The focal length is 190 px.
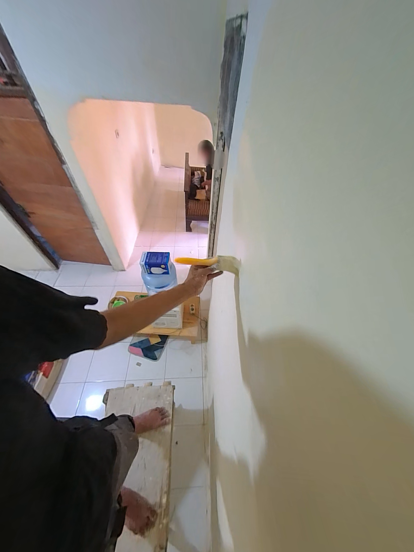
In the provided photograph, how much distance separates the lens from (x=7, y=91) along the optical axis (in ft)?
4.039

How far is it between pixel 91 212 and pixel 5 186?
2.363ft

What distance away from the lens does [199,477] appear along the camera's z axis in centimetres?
147.7

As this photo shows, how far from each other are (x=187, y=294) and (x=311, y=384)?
1111 mm

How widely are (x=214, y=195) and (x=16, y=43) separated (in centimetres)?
146.4

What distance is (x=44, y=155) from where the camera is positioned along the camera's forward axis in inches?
60.75

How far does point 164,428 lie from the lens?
101.7 cm

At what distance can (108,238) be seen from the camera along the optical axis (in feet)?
7.164

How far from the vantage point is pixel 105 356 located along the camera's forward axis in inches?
77.66

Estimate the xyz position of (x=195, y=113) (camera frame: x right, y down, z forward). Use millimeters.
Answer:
(-138, -1894, 2253)

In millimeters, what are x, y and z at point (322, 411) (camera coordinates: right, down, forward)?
(656, 769, 1098)

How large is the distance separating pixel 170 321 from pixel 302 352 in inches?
44.80

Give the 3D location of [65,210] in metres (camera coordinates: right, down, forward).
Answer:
(-1.406, -0.648, 1.915)

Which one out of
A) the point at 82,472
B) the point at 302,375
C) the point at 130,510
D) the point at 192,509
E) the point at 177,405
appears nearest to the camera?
the point at 82,472

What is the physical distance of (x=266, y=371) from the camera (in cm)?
138.8

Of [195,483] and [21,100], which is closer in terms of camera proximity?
[21,100]

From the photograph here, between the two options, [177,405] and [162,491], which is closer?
[162,491]

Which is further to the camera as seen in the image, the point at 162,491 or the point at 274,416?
the point at 274,416

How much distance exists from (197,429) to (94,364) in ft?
3.784

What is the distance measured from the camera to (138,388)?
44.43 inches

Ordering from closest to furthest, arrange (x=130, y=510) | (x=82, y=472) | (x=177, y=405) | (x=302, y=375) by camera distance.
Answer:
(x=82, y=472) → (x=130, y=510) → (x=302, y=375) → (x=177, y=405)

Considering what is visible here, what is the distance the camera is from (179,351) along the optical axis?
2067 millimetres

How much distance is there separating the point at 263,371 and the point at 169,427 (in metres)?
0.702
